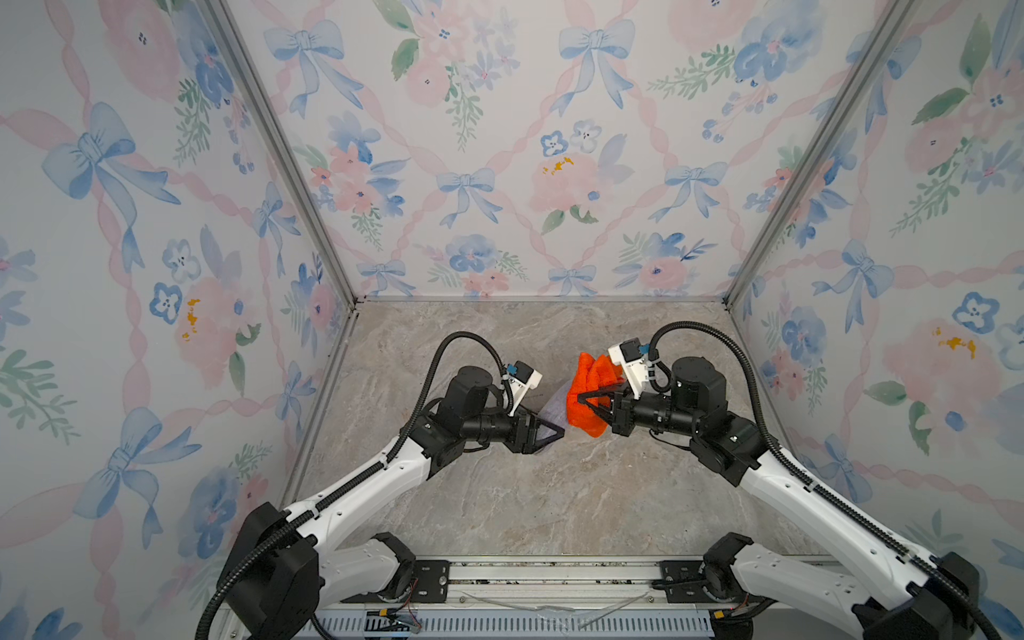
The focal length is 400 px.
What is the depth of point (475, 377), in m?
0.62
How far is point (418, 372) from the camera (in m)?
1.07
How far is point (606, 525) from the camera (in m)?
0.83
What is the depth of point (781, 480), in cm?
49.2
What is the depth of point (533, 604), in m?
0.74
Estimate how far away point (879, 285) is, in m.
0.76
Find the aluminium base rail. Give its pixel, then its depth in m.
(505, 597), 0.747 m
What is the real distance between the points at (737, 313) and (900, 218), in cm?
56.0
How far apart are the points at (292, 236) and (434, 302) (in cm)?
41.1
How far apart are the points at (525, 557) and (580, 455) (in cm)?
24.7
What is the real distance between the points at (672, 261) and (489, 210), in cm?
55.4
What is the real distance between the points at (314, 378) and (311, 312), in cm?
17.9
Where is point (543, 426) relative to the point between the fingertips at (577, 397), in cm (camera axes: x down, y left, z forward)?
6.5, 5.7, 5.9
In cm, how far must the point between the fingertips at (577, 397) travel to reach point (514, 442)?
13.8
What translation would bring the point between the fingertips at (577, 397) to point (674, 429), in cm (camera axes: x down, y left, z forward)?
3.7, -13.5, -8.9
